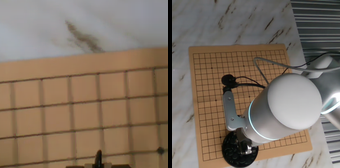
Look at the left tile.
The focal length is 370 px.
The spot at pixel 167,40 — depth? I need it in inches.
approximately 12.0 inches
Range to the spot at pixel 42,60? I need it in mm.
approximately 307 millimeters
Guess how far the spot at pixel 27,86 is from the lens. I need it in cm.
approximately 30.7 centimeters
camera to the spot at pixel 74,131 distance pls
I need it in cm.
approximately 30.6 centimeters
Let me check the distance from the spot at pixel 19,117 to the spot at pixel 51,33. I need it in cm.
approximately 7.4 centimeters
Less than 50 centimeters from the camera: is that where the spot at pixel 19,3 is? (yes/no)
yes
